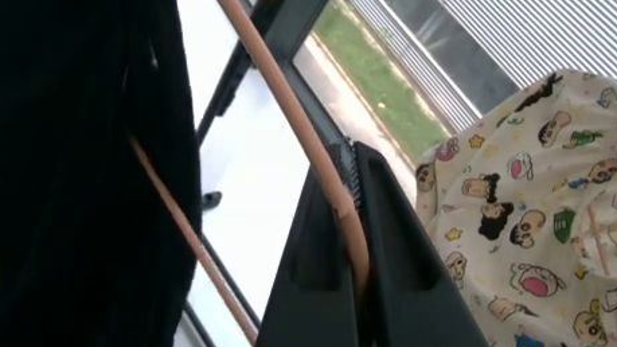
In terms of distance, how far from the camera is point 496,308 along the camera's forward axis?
1.653 ft

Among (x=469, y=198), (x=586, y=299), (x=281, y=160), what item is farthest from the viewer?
(x=281, y=160)

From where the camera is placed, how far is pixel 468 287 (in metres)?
0.55

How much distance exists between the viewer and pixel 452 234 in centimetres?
62.3

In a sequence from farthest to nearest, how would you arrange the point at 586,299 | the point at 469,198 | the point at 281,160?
the point at 281,160, the point at 469,198, the point at 586,299

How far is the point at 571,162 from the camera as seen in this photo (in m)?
0.53

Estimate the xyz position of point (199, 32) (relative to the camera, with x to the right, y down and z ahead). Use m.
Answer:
(-0.419, -0.542, 1.645)

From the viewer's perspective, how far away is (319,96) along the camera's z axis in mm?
1621

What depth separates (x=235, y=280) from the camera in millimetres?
1145

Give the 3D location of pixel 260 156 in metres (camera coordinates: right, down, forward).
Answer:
(-0.161, -0.058, 1.433)

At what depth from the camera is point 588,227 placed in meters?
0.48

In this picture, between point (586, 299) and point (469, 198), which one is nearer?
point (586, 299)

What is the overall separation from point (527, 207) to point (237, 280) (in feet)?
2.59

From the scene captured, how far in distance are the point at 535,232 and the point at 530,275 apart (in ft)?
0.17

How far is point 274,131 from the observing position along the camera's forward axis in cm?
153.4

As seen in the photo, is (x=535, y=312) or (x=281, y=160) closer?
(x=535, y=312)

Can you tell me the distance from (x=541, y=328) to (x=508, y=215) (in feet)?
0.53

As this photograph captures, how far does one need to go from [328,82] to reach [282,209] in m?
0.54

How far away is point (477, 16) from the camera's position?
118.9 centimetres

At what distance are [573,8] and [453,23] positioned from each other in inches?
12.16

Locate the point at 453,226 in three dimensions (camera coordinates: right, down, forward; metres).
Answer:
(0.211, 0.077, 0.632)

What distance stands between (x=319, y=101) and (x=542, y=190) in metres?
1.15
